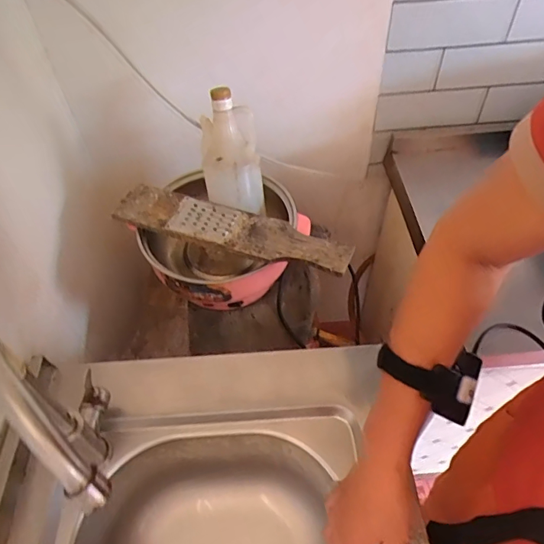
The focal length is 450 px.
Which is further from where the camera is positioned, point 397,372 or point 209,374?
point 209,374

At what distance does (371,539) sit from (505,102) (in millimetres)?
782

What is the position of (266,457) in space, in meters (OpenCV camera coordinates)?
(-0.008, 0.253, 0.617)

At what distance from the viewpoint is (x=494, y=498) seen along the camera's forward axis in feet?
1.29

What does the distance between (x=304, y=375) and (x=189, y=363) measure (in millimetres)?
151

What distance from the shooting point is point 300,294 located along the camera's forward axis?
761mm

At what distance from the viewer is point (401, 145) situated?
0.86 meters

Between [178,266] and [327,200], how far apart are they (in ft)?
1.23

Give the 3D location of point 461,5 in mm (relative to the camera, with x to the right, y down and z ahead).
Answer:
(294, -414, 703)

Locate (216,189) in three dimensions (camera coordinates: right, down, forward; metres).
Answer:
(-0.081, -0.120, 0.661)

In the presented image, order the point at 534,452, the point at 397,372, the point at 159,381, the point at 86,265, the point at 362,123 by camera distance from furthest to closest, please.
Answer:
the point at 86,265
the point at 362,123
the point at 159,381
the point at 397,372
the point at 534,452

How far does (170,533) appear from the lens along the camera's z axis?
61.5 centimetres

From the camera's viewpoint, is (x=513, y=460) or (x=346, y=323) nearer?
(x=513, y=460)

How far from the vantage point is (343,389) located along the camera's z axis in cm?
57.7

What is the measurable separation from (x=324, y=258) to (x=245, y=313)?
0.622ft

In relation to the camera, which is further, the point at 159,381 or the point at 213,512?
the point at 213,512

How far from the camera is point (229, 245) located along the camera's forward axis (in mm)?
636

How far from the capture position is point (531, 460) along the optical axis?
1.159 feet

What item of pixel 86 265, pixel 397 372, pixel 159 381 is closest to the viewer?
pixel 397 372

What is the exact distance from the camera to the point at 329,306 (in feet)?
4.38

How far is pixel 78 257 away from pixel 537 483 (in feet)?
3.51

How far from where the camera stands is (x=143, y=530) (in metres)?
0.60

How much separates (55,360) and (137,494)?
213mm
